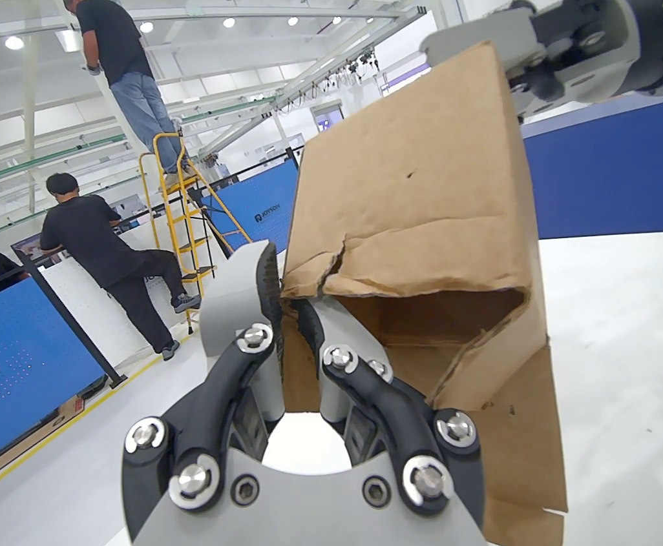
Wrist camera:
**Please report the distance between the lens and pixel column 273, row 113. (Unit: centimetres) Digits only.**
611.4

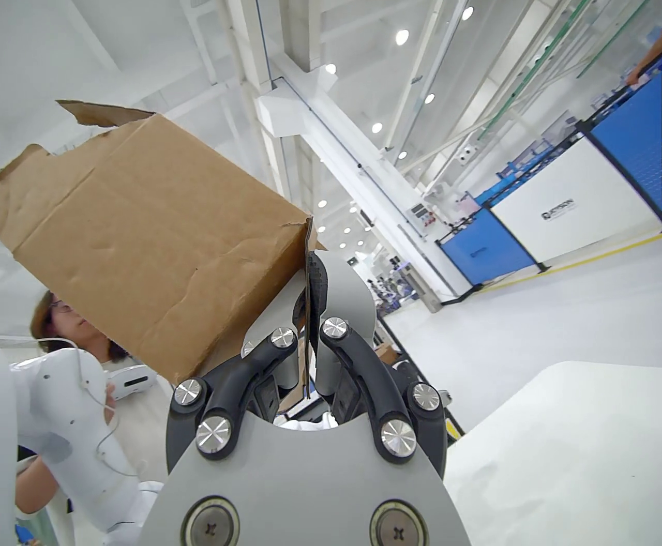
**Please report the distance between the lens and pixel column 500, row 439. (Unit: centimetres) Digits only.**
42.5

